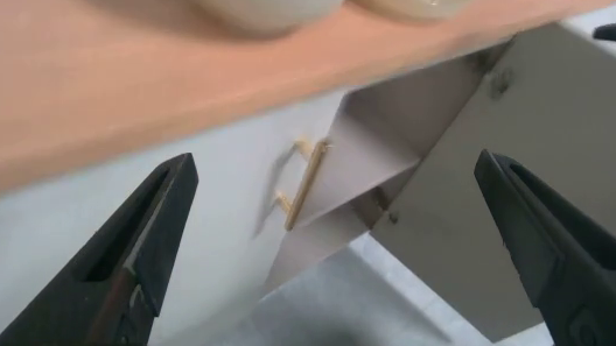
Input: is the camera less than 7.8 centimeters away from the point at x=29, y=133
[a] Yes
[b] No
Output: b
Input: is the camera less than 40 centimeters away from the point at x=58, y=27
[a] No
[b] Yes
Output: b
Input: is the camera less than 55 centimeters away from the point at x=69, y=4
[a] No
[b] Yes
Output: b
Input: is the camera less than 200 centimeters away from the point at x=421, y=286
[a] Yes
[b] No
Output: a
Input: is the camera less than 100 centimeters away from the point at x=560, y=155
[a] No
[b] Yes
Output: b
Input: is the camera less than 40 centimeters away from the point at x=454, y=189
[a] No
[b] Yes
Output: a
